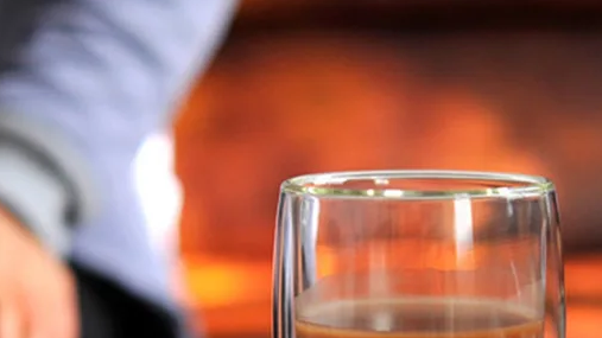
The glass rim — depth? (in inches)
23.0
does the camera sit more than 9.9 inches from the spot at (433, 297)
Yes
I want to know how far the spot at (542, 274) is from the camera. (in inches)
23.8
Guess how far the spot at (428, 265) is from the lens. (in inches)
23.2
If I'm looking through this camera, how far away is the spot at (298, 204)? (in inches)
23.9
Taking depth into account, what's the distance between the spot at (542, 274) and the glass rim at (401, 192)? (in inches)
2.0
